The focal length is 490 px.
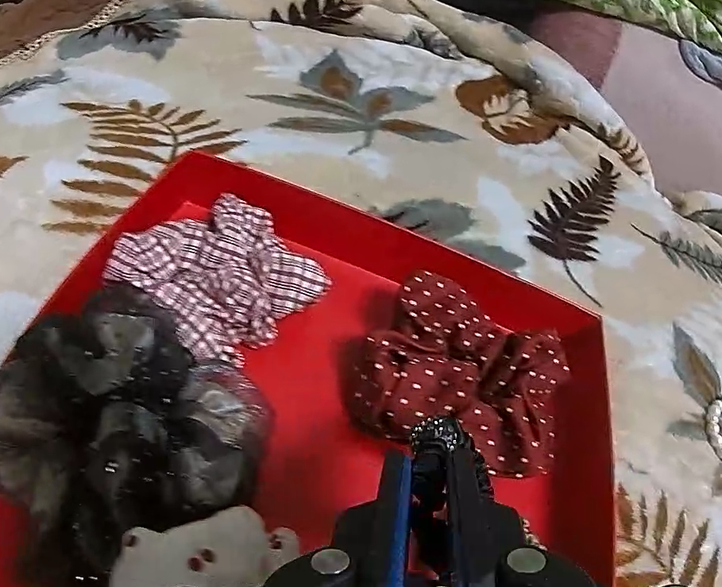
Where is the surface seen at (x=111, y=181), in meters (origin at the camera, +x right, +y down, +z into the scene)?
(-0.147, -0.067, 0.254)

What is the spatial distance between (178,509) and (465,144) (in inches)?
13.97

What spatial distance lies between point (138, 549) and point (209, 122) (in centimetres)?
29.2

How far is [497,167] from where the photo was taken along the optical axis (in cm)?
37.6

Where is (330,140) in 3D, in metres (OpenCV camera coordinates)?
(-0.024, -0.110, 0.342)

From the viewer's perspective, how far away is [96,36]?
36.8 cm

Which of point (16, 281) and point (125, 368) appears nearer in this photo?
point (125, 368)

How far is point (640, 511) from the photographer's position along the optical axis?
0.640ft

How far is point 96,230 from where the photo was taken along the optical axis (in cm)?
23.0

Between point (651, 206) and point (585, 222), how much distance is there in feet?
0.431

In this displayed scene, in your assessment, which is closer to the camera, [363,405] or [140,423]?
[140,423]

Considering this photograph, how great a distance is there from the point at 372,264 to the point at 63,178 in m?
0.193

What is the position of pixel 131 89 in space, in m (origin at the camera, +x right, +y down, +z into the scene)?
(-0.186, -0.163, 0.333)

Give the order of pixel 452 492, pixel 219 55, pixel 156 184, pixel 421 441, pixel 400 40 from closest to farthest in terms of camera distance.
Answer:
1. pixel 452 492
2. pixel 421 441
3. pixel 156 184
4. pixel 219 55
5. pixel 400 40

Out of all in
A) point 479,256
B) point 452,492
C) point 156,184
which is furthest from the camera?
point 479,256

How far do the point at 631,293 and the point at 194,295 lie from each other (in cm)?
29.2

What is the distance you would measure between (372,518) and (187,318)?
0.116 metres

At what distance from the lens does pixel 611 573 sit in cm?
14.0

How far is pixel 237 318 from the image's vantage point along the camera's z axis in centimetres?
18.9

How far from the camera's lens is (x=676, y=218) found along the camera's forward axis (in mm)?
446

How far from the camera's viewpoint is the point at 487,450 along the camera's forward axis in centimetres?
18.3

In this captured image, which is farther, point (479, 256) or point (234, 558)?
point (479, 256)

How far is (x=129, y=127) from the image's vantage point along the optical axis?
29.2 cm
